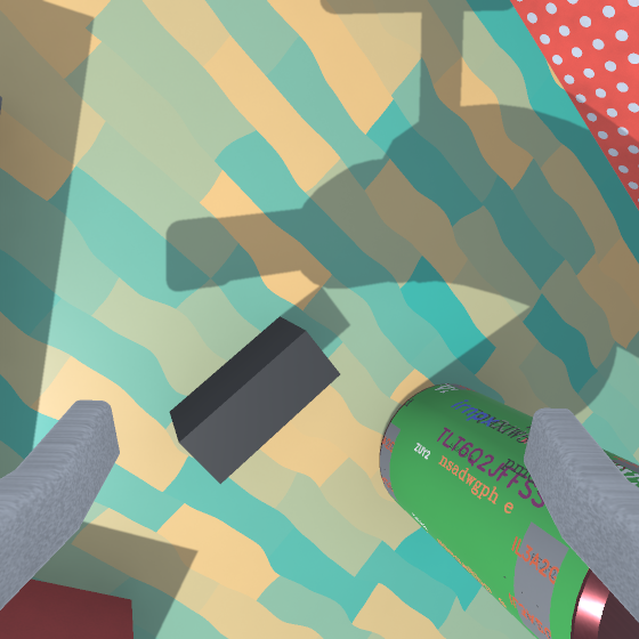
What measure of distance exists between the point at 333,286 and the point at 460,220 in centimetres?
7.0

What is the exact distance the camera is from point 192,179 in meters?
0.20

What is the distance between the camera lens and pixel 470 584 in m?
0.29

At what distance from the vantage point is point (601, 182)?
0.28 m

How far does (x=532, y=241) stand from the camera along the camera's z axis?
0.869 ft

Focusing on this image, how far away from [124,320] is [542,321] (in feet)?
0.67

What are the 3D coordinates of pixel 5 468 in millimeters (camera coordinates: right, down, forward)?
(-115, 55, 195)

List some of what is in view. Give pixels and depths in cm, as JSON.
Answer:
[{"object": "block", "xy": [251, 397], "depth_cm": 19.0}, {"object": "can", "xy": [495, 511], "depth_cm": 17.6}]

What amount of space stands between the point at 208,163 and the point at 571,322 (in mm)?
203

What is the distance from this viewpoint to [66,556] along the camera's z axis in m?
0.21

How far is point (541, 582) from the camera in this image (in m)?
0.15

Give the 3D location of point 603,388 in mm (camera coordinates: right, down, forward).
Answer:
(160, 39, 299)

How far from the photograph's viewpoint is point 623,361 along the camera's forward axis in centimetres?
30.2

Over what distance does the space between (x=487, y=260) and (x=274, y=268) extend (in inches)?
4.22

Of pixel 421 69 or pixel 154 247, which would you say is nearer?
pixel 154 247

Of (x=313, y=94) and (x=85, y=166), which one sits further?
(x=313, y=94)

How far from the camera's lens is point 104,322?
0.653 feet

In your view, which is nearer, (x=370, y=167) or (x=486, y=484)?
(x=486, y=484)
